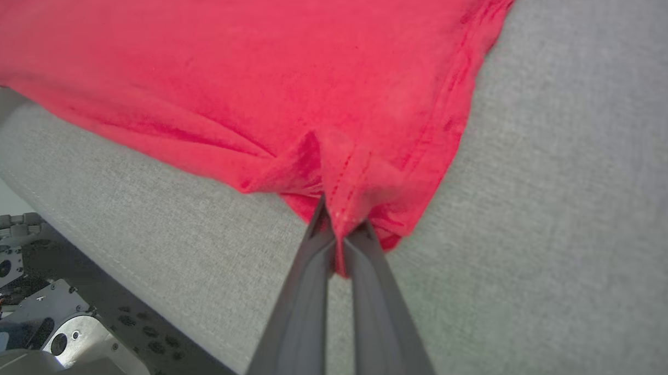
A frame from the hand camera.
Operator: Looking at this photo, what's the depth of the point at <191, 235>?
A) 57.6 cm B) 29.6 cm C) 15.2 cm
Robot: C
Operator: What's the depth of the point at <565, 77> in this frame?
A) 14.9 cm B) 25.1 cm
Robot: A
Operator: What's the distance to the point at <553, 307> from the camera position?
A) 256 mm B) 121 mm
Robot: B
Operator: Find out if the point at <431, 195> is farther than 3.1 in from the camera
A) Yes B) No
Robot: A
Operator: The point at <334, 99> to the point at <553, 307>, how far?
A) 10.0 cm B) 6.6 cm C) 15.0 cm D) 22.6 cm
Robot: C
